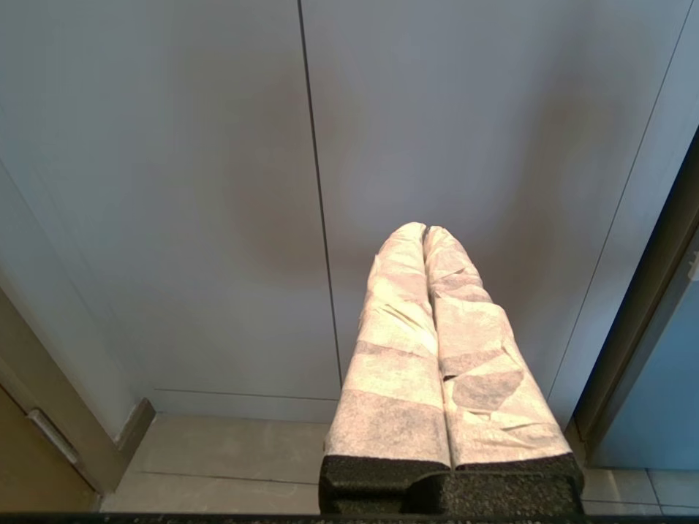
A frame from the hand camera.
Estimate the distance that separates the surface at (32, 280) and the surface at (572, 86). No need to be exact.
Answer: 898 millimeters
What's the length of the vector from the surface at (620, 245) to the surface at (103, 87)? No need to be exact.
Answer: 809 millimeters
Please tell me whether the surface at (664, 23) or the surface at (32, 280) is farther from the camera.
Answer: the surface at (32, 280)
Straight-line distance, the surface at (664, 23) to the surface at (477, 165)? No need to be exact.
Answer: 276 millimeters
camera to the surface at (572, 86) distance pls
No need to be exact.
Answer: 603 millimeters
Check which of the surface at (103, 87) and the surface at (237, 236) is farther from the camera.
Answer: the surface at (237, 236)
